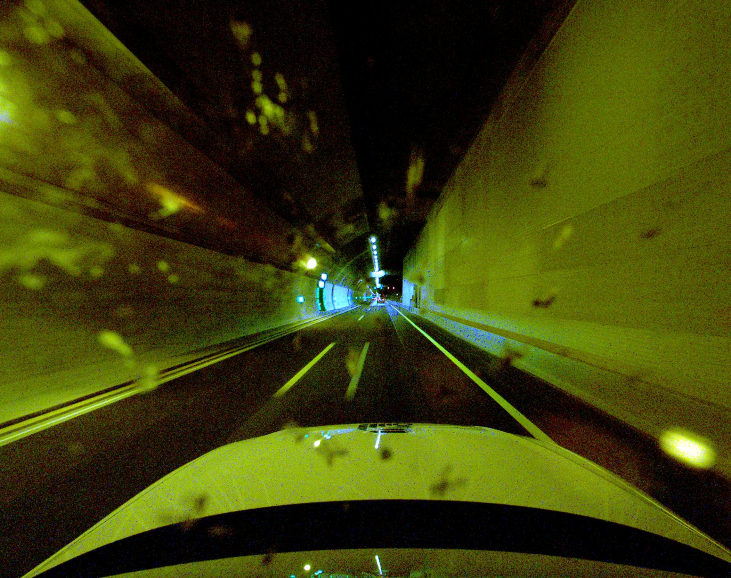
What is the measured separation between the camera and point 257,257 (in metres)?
14.9

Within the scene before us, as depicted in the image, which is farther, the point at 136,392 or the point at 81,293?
the point at 81,293

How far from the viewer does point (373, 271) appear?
241 feet

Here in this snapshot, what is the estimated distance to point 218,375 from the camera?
6.84 meters

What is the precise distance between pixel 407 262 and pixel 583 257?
143ft

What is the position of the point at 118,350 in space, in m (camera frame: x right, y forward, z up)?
(-5.11, 7.24, -1.27)

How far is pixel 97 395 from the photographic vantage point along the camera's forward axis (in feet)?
18.5

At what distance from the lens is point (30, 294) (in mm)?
5706

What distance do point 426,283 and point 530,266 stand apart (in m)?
20.5

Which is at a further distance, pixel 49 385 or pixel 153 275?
pixel 153 275

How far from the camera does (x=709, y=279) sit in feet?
12.0

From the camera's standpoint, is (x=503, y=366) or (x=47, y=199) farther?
(x=503, y=366)

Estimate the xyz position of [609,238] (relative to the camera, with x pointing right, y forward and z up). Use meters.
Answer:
(4.02, 5.35, 0.82)

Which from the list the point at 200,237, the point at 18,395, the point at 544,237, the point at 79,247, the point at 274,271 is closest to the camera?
the point at 18,395

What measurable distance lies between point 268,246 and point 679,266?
14.0 m

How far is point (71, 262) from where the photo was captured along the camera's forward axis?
21.0 feet

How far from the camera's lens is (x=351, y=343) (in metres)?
11.1

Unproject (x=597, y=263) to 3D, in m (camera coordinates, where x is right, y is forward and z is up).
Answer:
(4.03, 5.68, 0.44)

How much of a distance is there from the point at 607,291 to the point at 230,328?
1141 cm

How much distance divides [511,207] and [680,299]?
20.4ft

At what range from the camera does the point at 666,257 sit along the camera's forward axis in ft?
13.9

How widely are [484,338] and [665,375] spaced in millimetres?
5218

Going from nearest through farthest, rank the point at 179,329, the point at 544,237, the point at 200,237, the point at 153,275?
the point at 544,237, the point at 153,275, the point at 179,329, the point at 200,237
